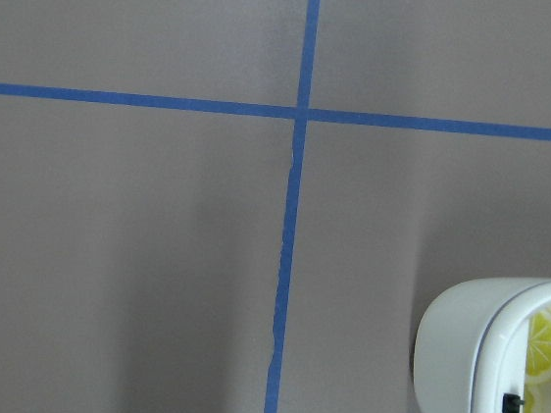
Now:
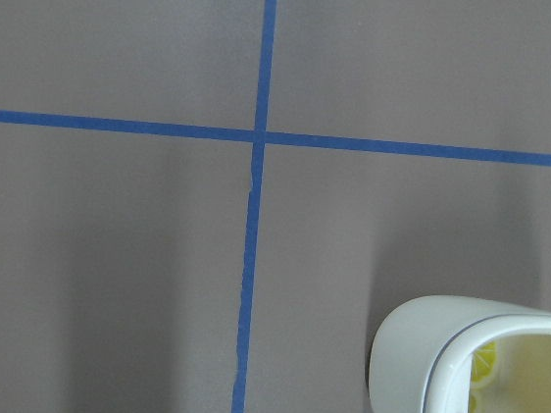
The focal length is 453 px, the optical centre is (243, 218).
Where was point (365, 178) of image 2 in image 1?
[411, 156]
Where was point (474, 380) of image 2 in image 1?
[530, 373]
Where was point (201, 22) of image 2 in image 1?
[246, 2]
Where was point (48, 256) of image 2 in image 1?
[90, 228]
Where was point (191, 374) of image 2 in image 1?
[225, 352]
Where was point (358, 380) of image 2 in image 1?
[401, 368]
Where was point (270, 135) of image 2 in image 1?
[312, 112]
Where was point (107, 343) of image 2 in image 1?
[143, 317]
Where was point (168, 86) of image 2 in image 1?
[212, 64]
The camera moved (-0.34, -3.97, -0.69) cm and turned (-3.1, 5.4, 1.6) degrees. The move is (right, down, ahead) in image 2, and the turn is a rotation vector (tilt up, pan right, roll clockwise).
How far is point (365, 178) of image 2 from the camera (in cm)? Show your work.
Same point in image 1: (411, 156)
Lens distortion: small
With the camera's turn undone = (411, 156) rotated by (3.1, -5.4, -1.6) degrees = (363, 129)
Disparity in y = 129 - 178 = -49 px
Pixels from centre = 129 - 218 = -89 px
Depth = (focal length · move down - pixels from centre · move ahead) / disparity = (453 · (-3.97) - (-89) · (-0.69)) / (-49) = (-1798.41 - 61.41) / (-49) = -1859.82 / (-49) = 38.0 cm
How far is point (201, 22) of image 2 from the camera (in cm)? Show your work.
Same point in image 1: (246, 2)
Lens distortion: small
With the camera's turn undone = (246, 2) rotated by (3.1, -5.4, -1.6) degrees = (196, -29)
Disparity in y = -29 - 22 = -51 px
Pixels from centre = -29 - 218 = -247 px
Depth = (focal length · move down - pixels from centre · move ahead) / disparity = (453 · (-3.97) - (-247) · (-0.69)) / (-51) = (-1798.41 - 170.43) / (-51) = -1968.84 / (-51) = 38.6 cm
